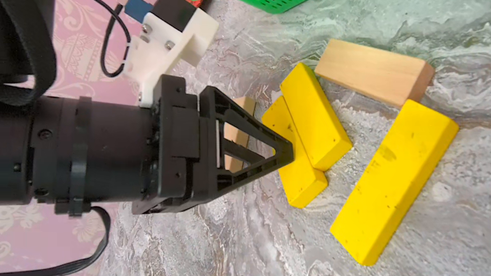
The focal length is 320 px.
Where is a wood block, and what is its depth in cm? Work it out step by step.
Position in the image: (392, 77)
Endpoints: (365, 95), (382, 50)
Apparent span = √((382 − 365)² + (95 − 50)²) = 48 px
Actual span ≈ 3.1 cm
Depth = focal length × actual span ÷ apparent span = 320 × 3.1 ÷ 48 = 20.7 cm
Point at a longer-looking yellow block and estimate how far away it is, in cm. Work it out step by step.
Position in the image: (423, 130)
Endpoints: (348, 251), (435, 111)
Apparent span = √((435 − 348)² + (251 − 111)²) = 165 px
Actual span ≈ 8.9 cm
Depth = focal length × actual span ÷ apparent span = 320 × 8.9 ÷ 165 = 17.3 cm
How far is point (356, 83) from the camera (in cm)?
22.3
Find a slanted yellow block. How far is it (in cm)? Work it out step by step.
Position in the image: (319, 128)
Endpoints: (295, 126), (331, 106)
Apparent span = √((331 − 295)² + (126 − 106)²) = 41 px
Actual span ≈ 3.3 cm
Depth = focal length × actual span ÷ apparent span = 320 × 3.3 ÷ 41 = 25.8 cm
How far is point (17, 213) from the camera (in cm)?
51.4
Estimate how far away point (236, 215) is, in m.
0.300
